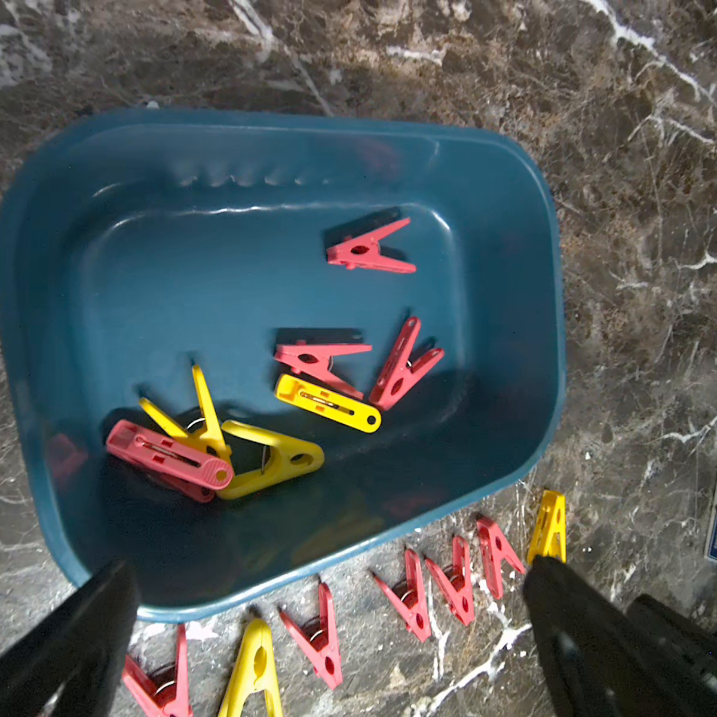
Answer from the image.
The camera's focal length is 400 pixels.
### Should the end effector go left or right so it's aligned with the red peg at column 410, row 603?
Right

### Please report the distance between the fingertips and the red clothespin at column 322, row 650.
17.4cm

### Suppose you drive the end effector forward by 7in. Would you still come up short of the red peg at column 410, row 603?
Nope

